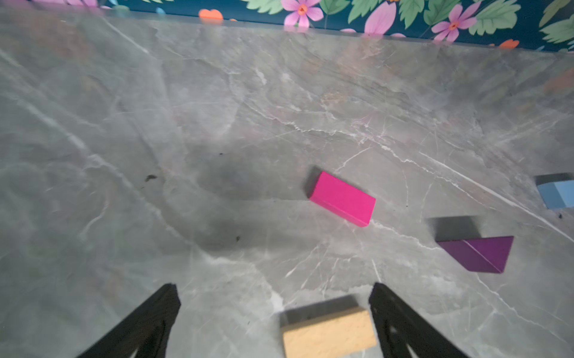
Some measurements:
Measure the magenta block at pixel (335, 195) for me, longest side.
6.0 centimeters
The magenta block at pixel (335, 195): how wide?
3.1 centimeters
